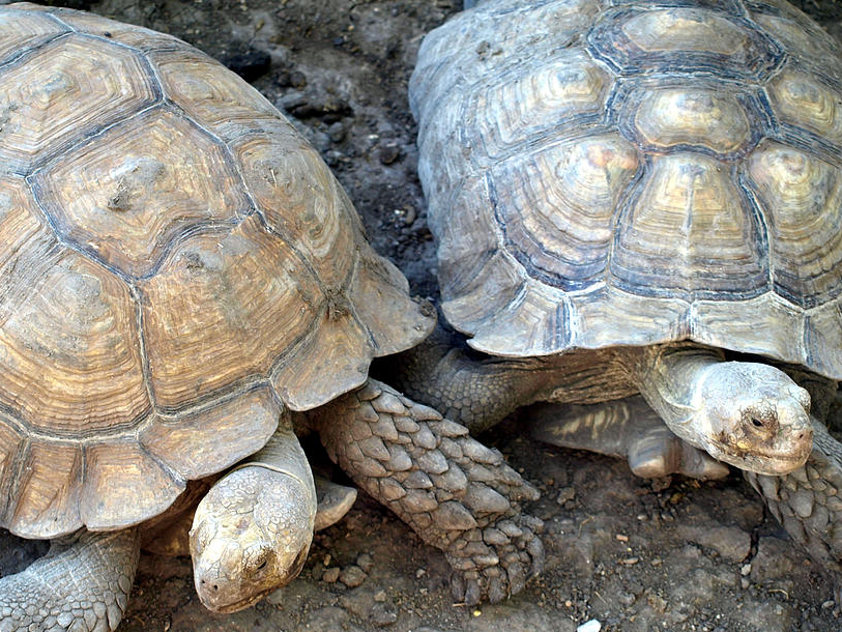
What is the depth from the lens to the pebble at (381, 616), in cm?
291.4
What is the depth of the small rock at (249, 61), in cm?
457.0
